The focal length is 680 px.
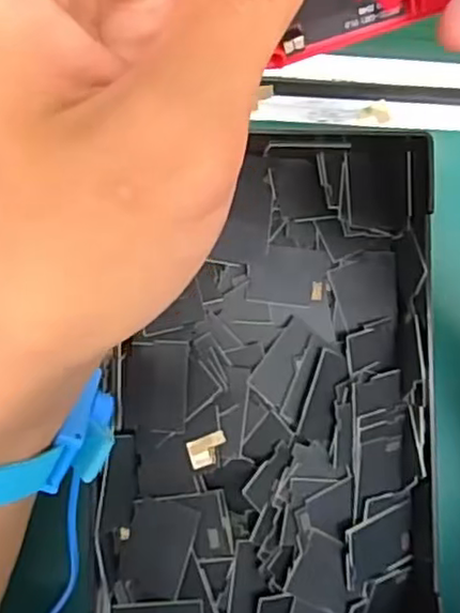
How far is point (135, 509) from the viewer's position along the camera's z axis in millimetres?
337

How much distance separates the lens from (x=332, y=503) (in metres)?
0.34

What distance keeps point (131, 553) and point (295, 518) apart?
8.0cm

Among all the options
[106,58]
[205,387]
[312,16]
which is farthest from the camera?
[205,387]

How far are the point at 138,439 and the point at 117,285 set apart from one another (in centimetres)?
21.3

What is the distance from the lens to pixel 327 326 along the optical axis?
1.138 ft

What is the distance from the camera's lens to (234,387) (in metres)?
0.33

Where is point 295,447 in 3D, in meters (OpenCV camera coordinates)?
(0.032, 0.067, 0.336)

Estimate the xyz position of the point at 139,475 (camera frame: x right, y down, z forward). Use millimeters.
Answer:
(-42, 79, 334)

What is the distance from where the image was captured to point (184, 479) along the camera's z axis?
330 mm

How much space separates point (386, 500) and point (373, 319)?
0.09 metres

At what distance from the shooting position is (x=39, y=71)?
0.12m

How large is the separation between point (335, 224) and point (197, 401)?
0.369 feet

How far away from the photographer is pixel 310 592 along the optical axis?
334mm

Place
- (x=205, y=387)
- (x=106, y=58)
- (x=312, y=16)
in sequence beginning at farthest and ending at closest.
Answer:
(x=205, y=387) > (x=312, y=16) > (x=106, y=58)

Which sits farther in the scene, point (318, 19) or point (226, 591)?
point (226, 591)

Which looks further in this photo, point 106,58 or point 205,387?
point 205,387

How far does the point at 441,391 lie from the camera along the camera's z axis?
0.40 metres

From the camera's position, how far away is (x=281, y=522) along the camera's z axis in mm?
331

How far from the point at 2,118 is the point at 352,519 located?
275mm

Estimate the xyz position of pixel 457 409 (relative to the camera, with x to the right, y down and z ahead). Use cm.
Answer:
(13.0, 5.8, 39.7)

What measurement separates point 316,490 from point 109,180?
9.74 inches

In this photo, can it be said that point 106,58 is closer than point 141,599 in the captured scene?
Yes
